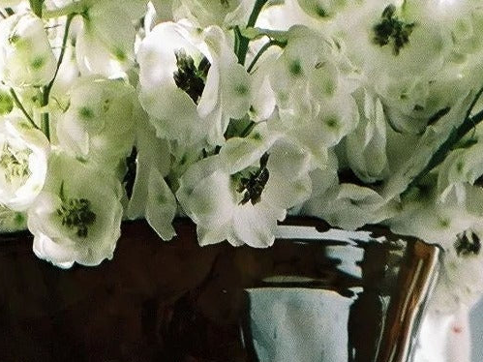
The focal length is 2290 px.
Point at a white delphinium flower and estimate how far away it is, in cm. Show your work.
Pixel: (246, 190)
Edge pixels: (191, 217), (308, 156)
Size in pixels = sqrt((308 - 191)**2 + (217 - 156)**2) = 132 px
Actual size ~ 5.0 cm
Depth = focal length * actual size / size in pixels = 2290 * 5.0 / 132 = 86.7 cm
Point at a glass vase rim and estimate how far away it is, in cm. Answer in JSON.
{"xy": [186, 223], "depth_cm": 92.0}
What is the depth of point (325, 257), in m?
0.939
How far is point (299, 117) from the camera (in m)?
0.883
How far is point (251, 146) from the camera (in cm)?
86.1
